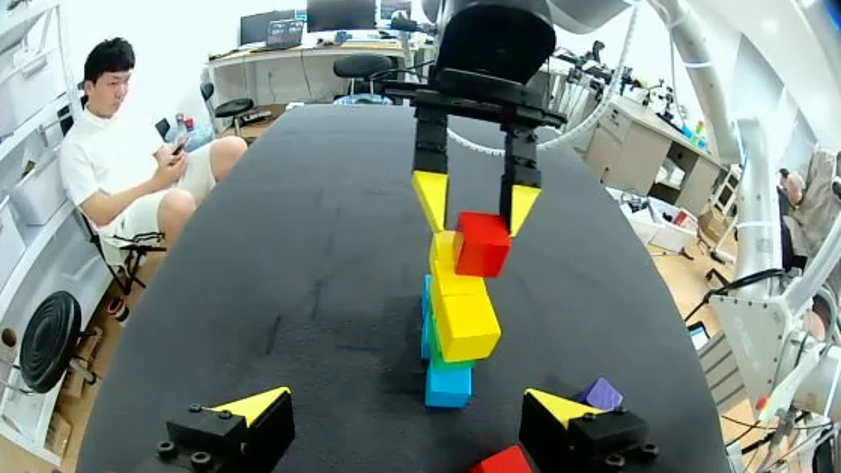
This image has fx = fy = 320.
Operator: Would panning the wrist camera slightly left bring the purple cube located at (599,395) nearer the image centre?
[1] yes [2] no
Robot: [2]
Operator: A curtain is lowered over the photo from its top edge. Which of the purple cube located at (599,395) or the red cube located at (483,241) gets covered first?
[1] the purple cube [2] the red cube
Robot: [2]
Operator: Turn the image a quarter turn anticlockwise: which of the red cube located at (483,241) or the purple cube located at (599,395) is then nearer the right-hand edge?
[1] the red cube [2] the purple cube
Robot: [2]
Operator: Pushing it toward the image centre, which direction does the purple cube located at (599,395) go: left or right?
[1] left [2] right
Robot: [1]
